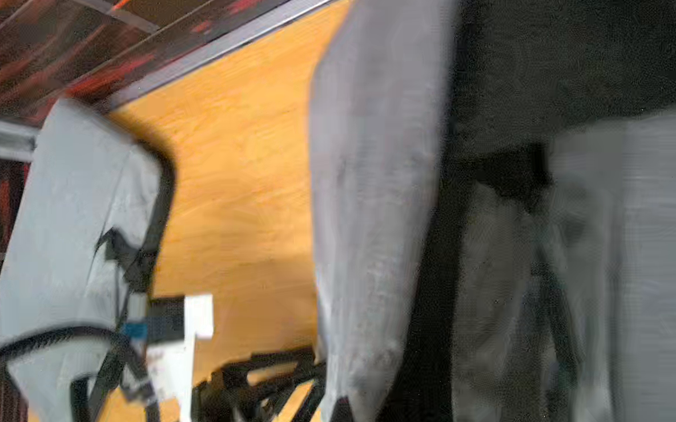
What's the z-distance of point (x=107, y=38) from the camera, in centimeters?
45.4 centimeters.
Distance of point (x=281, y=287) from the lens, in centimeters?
38.5 centimeters.
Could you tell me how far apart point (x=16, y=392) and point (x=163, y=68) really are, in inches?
24.5 inches.
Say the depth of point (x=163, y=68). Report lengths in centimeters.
50.7 centimeters.
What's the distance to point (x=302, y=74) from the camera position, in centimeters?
38.4 centimeters.
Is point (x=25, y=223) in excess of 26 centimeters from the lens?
Yes.
